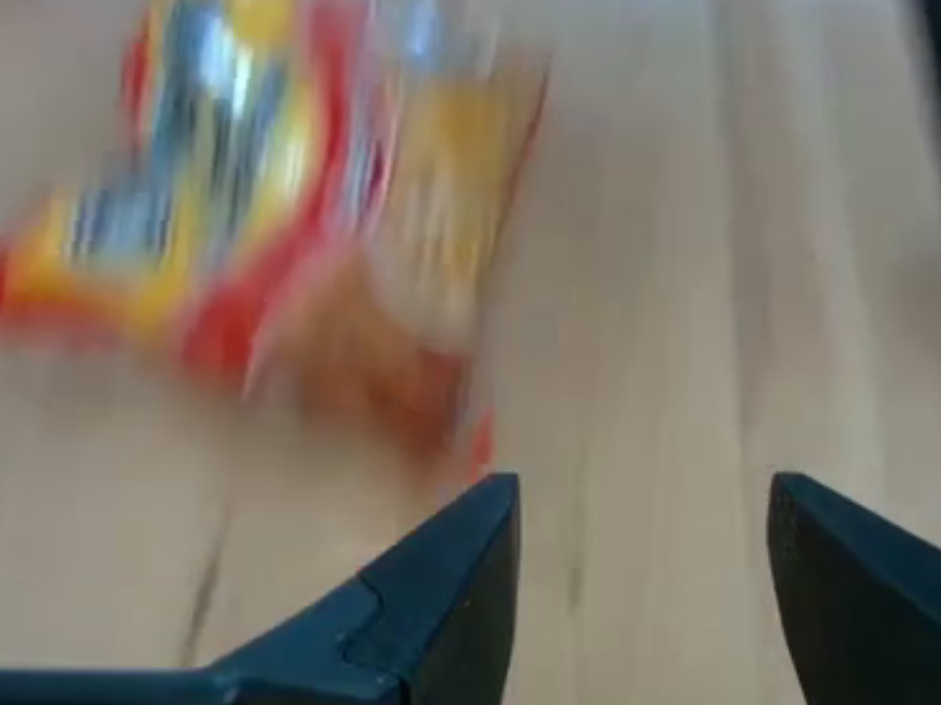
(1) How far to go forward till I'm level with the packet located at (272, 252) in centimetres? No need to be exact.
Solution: 9 centimetres
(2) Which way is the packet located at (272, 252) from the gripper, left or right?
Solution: left
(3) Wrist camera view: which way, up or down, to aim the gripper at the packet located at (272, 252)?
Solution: up
